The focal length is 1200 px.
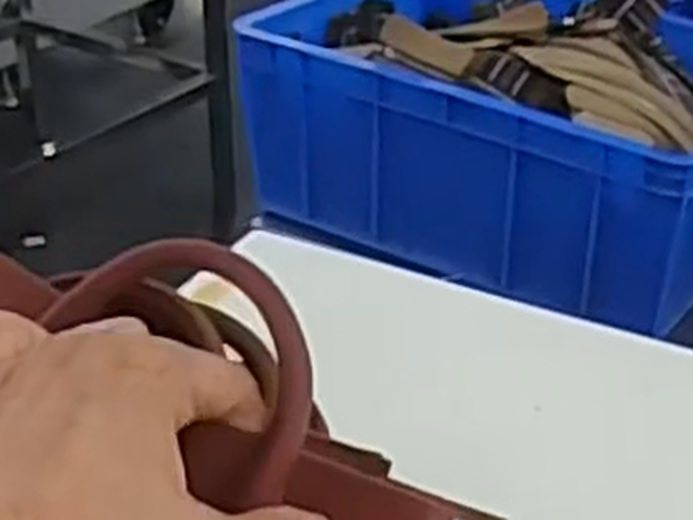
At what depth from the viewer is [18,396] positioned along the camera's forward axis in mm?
343

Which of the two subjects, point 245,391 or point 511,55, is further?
point 511,55

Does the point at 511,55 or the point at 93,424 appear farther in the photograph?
the point at 511,55

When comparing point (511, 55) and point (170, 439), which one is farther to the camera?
point (511, 55)

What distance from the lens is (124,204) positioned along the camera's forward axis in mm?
2294

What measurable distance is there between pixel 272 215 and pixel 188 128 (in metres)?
1.007

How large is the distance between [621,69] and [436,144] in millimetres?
207

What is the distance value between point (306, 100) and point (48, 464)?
0.930 m

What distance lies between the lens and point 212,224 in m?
2.333

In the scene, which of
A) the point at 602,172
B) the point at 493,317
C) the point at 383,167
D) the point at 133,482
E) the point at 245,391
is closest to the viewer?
the point at 133,482

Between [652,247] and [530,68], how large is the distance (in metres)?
0.202

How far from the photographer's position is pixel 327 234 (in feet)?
4.166

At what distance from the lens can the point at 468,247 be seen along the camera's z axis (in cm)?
118.7

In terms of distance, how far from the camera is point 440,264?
3.994 feet

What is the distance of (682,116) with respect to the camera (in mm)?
1166

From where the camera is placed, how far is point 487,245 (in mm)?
1173

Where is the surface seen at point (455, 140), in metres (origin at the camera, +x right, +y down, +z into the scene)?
(0.103, -0.113, 1.150)

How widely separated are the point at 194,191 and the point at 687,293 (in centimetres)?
132.9

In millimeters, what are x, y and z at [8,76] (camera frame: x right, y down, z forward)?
(-664, -360, 2547)

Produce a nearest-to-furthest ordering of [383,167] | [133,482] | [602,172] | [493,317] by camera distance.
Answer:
[133,482], [493,317], [602,172], [383,167]

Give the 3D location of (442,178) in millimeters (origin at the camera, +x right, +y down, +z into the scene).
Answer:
(93, -79, 1175)

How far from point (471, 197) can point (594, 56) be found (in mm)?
194

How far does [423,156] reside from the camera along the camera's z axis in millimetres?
1177
